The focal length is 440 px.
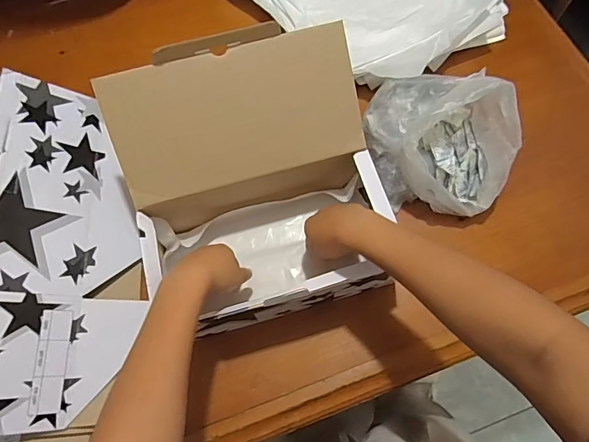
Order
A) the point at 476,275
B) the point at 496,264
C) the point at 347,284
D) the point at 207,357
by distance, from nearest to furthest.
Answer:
the point at 476,275 → the point at 347,284 → the point at 207,357 → the point at 496,264

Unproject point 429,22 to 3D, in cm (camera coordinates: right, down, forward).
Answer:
(20.3, -29.9, 65.9)

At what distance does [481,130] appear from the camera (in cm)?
56.4

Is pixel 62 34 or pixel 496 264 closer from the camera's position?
pixel 496 264

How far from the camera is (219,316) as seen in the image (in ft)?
1.50

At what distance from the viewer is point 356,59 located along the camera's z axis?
662 millimetres

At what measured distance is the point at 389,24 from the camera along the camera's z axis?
671 millimetres

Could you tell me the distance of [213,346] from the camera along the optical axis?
1.738 feet

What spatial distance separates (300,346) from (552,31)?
2.037 feet

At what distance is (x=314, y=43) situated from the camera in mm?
480

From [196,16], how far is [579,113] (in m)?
0.62

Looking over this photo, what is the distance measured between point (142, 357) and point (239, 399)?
21.1cm

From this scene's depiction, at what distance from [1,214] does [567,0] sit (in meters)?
1.22

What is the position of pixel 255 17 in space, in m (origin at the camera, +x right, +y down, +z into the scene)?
(-0.064, -0.330, 0.711)

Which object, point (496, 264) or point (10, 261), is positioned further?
point (496, 264)

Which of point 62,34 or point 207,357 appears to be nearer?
point 207,357

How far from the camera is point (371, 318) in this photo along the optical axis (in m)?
0.58

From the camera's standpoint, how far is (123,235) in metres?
0.57

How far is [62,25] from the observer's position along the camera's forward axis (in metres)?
0.73

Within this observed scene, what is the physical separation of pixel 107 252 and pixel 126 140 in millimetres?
155

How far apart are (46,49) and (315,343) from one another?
626mm

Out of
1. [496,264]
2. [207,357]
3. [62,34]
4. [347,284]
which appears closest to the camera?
[347,284]

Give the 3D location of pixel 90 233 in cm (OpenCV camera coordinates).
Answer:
(-25.5, 1.6, 54.8)
